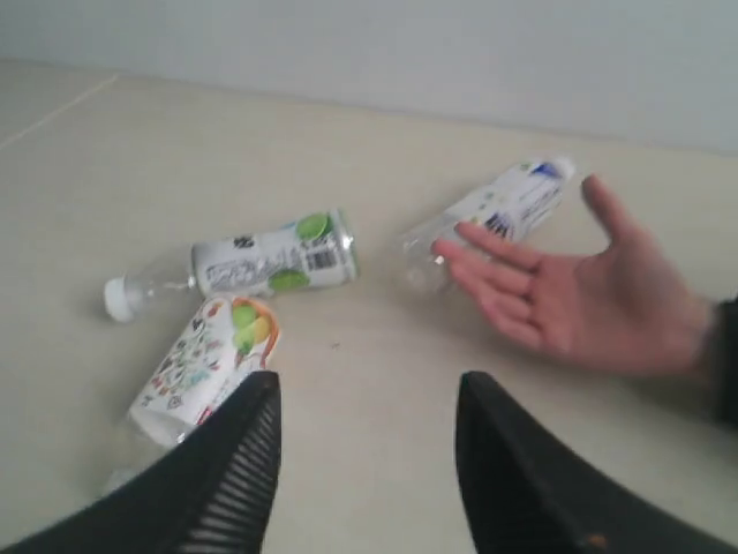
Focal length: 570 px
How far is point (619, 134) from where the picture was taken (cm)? 64.9
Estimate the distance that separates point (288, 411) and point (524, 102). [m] 0.455
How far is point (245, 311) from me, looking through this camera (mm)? 449
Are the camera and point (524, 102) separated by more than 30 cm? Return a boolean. true
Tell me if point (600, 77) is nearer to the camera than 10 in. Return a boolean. false
